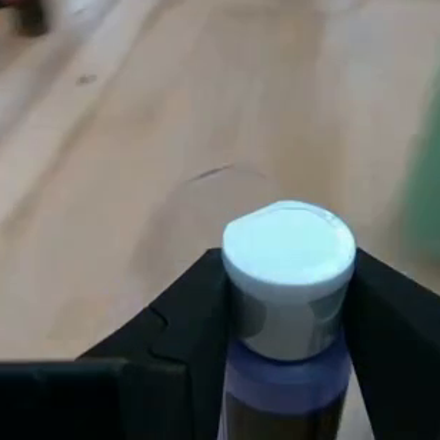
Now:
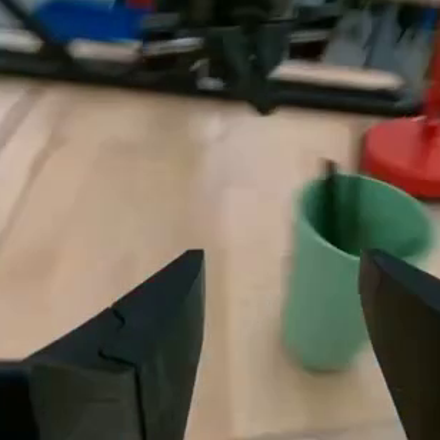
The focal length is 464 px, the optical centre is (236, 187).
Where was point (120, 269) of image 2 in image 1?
[226, 128]
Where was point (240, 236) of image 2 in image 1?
[361, 111]
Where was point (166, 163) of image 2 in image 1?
[285, 30]
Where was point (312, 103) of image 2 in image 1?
out of view
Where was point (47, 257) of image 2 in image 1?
[153, 108]
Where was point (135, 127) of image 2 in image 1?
out of view
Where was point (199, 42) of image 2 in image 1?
out of view
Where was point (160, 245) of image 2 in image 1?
[271, 110]
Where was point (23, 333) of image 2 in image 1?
[124, 174]
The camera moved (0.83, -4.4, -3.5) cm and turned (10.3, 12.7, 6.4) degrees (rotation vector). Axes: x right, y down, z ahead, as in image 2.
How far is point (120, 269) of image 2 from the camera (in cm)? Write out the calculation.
In image 1: (226, 128)
Lens distortion: small
With the camera's turn undone = (226, 128) rotated by (-10.3, -12.7, -6.4) degrees = (119, 219)
Disparity in y = 219 − 269 = -50 px
Pixels from centre = 219 − 187 = 32 px
Depth = (focal length × move down − pixels from centre × move ahead) ÷ disparity = (464 × (-4.4) − 32 × (-3.5)) ÷ (-50) = (-2041.6 − (-112)) ÷ (-50) = -1929.6 ÷ (-50) = 38.6 cm
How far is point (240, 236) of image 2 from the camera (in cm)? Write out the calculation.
In image 1: (361, 111)
Lens distortion: small
With the camera's turn undone = (361, 111) rotated by (-10.3, -12.7, -6.4) degrees = (250, 189)
Disparity in y = 189 − 236 = -47 px
Pixels from centre = 189 − 187 = 2 px
Depth = (focal length × move down − pixels from centre × move ahead) ÷ disparity = (464 × (-4.4) − 2 × (-3.5)) ÷ (-47) = (-2041.6 − (-7)) ÷ (-47) = -2034.6 ÷ (-47) = 43.3 cm
